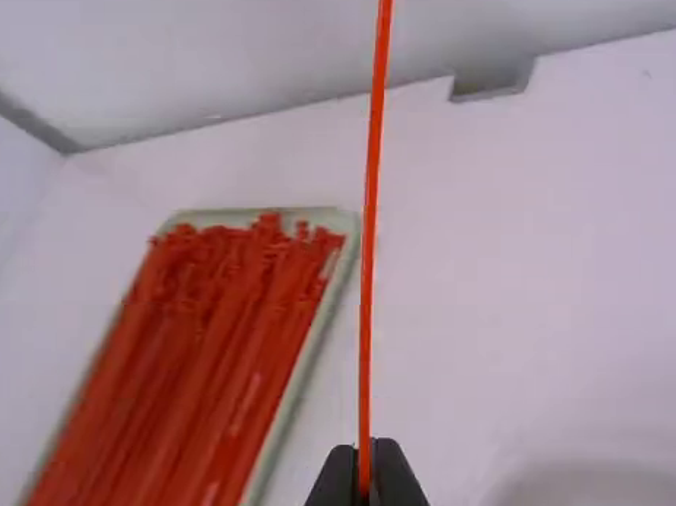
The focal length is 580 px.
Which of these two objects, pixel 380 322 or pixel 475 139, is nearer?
pixel 380 322

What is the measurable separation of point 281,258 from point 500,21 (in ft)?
0.778

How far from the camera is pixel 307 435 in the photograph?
0.355m

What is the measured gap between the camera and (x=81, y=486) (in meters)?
0.453

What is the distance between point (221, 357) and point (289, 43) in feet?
0.944

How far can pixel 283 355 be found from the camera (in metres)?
0.392

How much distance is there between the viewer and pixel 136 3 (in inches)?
21.99

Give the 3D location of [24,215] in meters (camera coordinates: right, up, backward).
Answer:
(-0.474, 0.057, -0.883)

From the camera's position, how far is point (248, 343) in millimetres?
419

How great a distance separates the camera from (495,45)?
0.429m

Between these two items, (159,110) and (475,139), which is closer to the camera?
(475,139)

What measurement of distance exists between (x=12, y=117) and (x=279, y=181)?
22.72 inches

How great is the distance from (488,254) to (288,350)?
5.84 inches

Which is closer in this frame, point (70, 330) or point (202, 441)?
point (202, 441)

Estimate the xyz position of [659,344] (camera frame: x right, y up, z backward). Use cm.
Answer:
(14.9, -4.3, -25.7)

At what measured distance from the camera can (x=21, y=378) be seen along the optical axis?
63.1 cm

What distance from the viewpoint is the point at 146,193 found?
0.676 m
